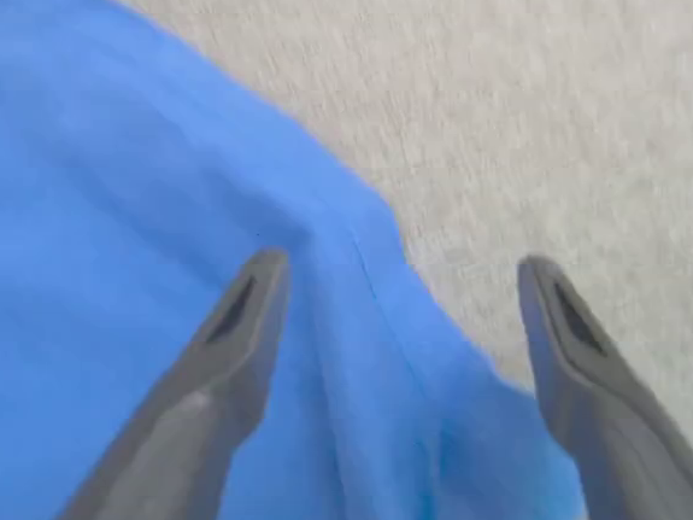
Q: Tell me the distance from the camera to the point at (450, 183). Roughly is fine.
A: About 15 cm.
Q: Tell me the distance from the camera to the point at (189, 41). Roughly is fine.
A: About 17 cm.
Q: Tell me the distance from the camera to the point at (53, 202). Roughly is fine.
A: About 17 cm.
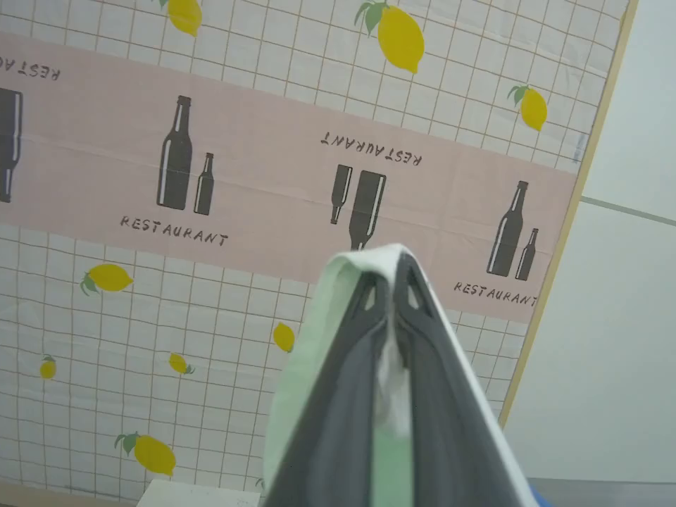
Q: Tell me the distance from the camera to the point at (255, 49). Roughly is fine.
A: About 53 cm.
Q: Tell me the distance from the camera to the point at (201, 29). Roughly is fine.
A: About 53 cm.
Q: Tell me the distance from the camera to the point at (593, 412). Roughly is fine.
A: About 89 cm.
